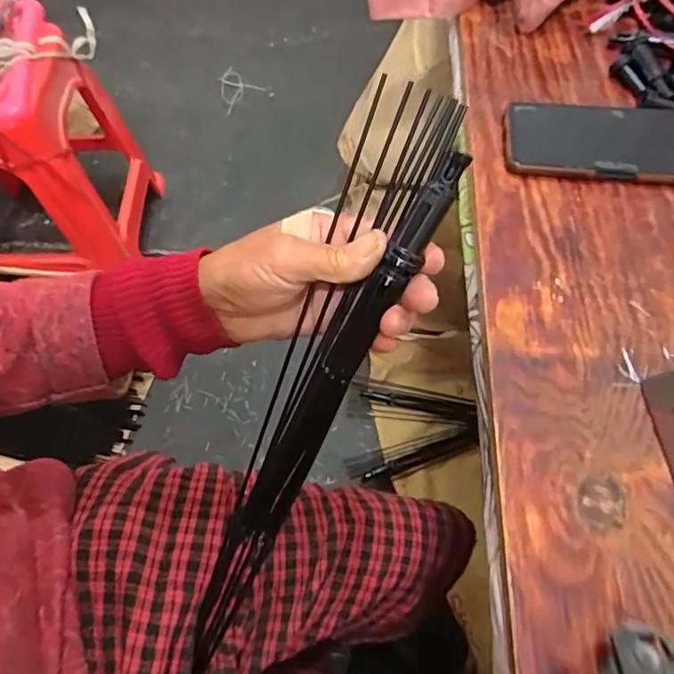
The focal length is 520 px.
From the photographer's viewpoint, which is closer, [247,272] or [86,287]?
[247,272]

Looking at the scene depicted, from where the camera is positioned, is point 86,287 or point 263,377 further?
point 263,377

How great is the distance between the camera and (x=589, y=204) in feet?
1.376

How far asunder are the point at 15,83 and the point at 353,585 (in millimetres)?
1014

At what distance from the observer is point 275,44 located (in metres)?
1.794

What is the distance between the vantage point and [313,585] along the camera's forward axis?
1.535 ft

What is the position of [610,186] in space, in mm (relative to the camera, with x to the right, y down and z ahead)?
(218, -121, 425)

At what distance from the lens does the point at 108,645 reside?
381mm

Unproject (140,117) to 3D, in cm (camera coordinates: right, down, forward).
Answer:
(-64.6, -72.2, 166.7)

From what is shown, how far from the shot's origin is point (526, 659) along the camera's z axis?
0.930 feet

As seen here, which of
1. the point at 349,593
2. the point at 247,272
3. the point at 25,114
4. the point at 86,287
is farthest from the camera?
the point at 25,114

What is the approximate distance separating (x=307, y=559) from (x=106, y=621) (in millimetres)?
174

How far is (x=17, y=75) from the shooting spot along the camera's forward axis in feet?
3.019

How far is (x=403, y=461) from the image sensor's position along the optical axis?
108.6 centimetres

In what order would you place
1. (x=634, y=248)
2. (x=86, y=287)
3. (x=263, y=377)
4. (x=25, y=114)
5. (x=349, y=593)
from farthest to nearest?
(x=263, y=377)
(x=25, y=114)
(x=349, y=593)
(x=634, y=248)
(x=86, y=287)

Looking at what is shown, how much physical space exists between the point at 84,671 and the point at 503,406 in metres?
0.340

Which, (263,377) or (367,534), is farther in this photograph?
(263,377)

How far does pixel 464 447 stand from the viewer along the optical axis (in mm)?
1091

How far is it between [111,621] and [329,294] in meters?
0.296

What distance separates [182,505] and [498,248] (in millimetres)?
337

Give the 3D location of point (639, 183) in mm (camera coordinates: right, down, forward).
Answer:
(242, -123, 426)

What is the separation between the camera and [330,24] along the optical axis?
6.379ft

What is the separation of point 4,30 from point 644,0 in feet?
3.700
